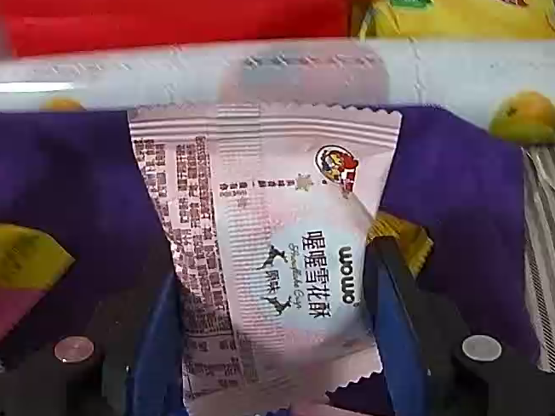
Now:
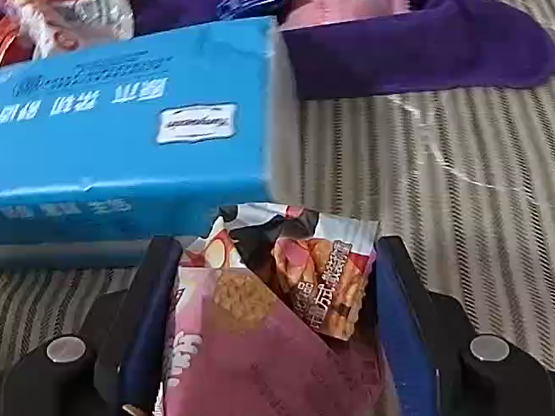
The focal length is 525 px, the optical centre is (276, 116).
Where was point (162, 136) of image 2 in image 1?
out of view
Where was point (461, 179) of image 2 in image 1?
out of view
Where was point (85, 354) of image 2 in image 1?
on the gripper
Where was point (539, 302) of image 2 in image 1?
out of view
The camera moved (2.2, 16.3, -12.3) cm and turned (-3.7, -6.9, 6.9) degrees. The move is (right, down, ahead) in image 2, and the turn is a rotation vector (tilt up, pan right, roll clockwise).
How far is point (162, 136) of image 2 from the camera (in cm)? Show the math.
Match in image 1: out of view, so can't triangulate
Depth ≈ 17.3 cm
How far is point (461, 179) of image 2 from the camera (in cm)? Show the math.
Match in image 1: out of view, so can't triangulate
Depth ≈ 20.4 cm
